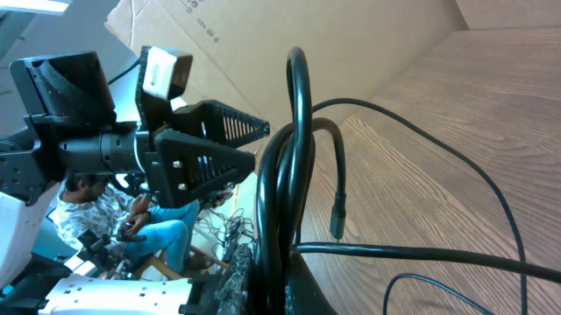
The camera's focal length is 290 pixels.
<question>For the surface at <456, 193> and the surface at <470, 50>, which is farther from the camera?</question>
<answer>The surface at <470, 50></answer>
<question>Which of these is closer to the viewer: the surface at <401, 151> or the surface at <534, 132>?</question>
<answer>The surface at <534, 132></answer>
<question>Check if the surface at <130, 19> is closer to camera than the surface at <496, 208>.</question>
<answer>No</answer>
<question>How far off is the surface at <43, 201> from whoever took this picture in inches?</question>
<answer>12.4 in</answer>
